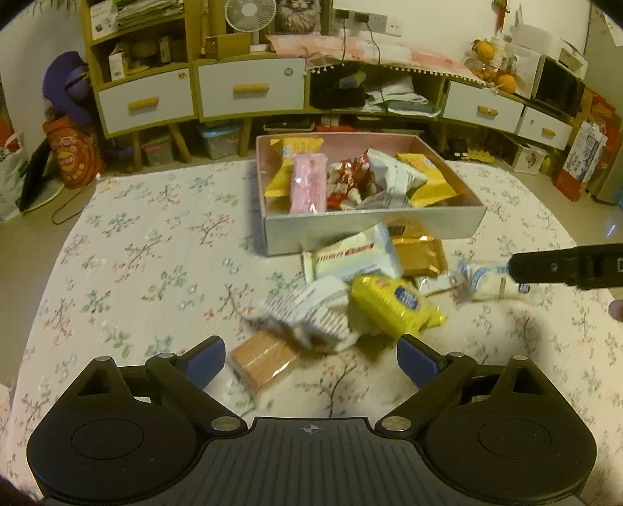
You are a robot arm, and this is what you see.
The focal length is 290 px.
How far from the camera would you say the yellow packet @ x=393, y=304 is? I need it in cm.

That's 18.9 cm.

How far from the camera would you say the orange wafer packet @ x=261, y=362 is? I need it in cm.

That's 19.4 cm.

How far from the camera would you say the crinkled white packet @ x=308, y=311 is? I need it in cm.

That's 19.4 cm.

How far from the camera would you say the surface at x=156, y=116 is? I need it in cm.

That's 83.0 cm.

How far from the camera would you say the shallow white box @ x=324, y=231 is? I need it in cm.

That's 27.4 cm.

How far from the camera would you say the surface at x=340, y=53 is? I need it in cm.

That's 79.3 cm.

